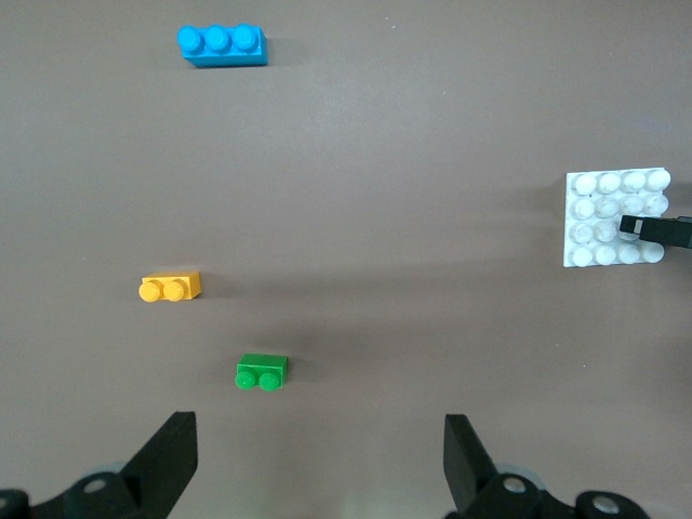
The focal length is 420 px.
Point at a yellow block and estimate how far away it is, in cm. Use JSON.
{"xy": [174, 287], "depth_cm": 53.3}
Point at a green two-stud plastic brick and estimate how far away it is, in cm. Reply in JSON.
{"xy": [265, 372], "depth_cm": 56.5}
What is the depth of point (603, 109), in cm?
54.1
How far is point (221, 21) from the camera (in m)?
0.516
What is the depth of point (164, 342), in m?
0.598
